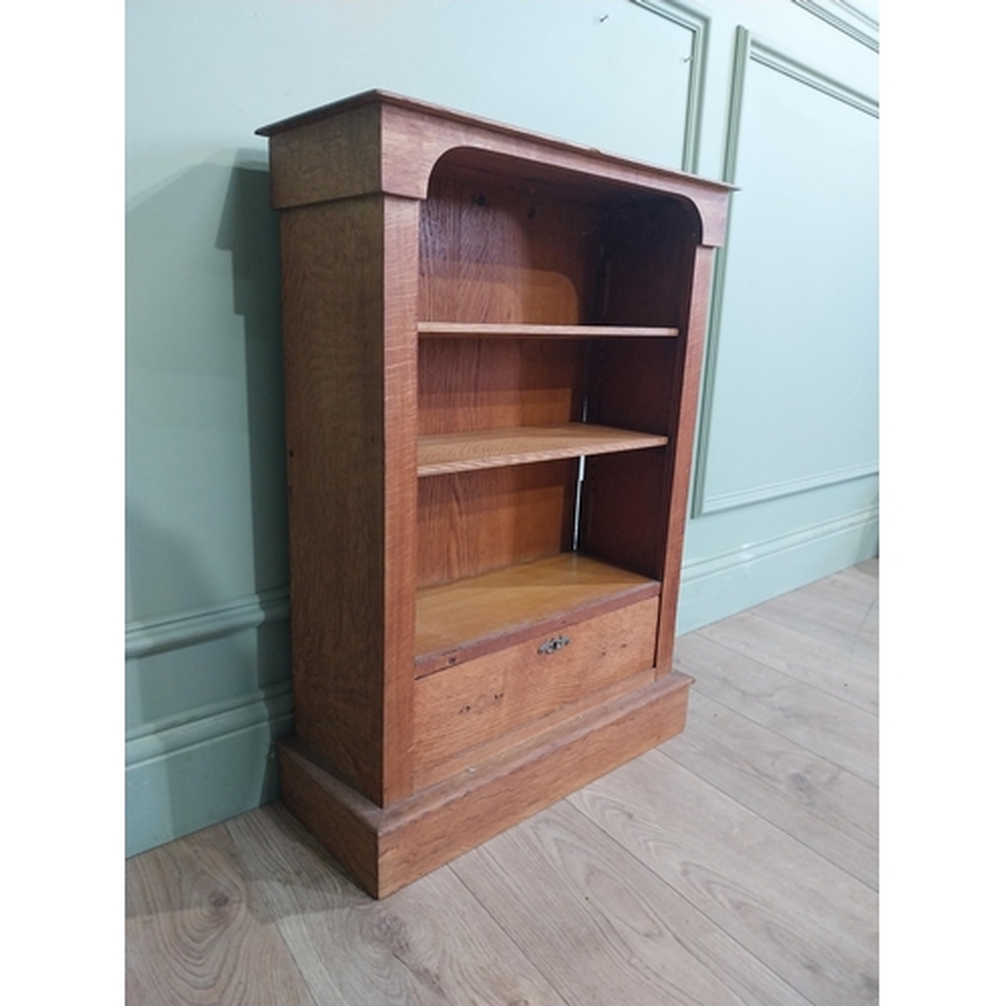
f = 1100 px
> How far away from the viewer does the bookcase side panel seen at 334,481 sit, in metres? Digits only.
1.50
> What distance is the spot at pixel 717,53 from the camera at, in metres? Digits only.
2.01
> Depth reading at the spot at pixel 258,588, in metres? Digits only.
1.64
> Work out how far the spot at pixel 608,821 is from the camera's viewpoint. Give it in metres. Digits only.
1.67
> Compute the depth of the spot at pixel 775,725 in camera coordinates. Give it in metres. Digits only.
1.98
